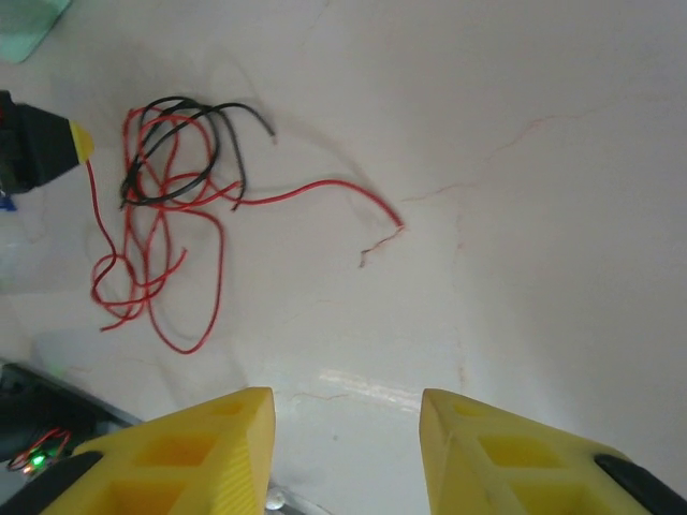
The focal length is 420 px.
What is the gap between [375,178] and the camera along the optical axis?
0.270 meters

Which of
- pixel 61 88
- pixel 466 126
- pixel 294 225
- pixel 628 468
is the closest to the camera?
pixel 628 468

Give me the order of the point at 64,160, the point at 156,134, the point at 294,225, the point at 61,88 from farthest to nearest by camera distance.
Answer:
the point at 61,88
the point at 156,134
the point at 64,160
the point at 294,225

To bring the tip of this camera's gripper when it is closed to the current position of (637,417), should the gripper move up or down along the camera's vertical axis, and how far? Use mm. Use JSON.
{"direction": "down", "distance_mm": 44}

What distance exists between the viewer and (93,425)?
16.05 inches

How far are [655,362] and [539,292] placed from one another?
6.0cm

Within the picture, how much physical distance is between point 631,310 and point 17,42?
60.7cm

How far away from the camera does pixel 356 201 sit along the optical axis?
0.906ft

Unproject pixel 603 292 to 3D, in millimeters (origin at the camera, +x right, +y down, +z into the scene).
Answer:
(131, 17, 209)

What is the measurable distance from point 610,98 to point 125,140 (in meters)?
0.386

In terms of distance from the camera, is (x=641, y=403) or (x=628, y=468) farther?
(x=641, y=403)

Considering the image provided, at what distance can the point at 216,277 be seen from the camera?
0.337 meters

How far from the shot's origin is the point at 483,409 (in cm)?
8.1

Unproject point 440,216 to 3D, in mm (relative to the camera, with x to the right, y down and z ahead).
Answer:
(59, -24, 249)

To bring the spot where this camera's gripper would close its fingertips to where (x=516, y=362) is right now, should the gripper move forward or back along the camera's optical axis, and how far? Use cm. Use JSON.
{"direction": "forward", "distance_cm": 13.5}

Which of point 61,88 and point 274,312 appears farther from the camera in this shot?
point 61,88

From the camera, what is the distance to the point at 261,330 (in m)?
0.315

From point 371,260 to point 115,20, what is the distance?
355 millimetres

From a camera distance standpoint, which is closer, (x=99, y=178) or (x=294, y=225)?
(x=294, y=225)

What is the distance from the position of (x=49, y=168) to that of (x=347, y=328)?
0.823 feet

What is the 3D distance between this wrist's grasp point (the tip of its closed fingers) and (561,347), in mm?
169

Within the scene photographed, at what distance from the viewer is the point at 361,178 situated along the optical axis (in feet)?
0.901

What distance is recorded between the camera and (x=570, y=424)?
21.6 centimetres

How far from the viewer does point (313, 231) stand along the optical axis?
11.50 inches

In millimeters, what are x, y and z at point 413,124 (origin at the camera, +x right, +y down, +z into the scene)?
(44, -81, 257)

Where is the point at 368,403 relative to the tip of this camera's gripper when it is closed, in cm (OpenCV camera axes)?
(1.6, 6.1, 17.9)

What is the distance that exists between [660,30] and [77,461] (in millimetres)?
271
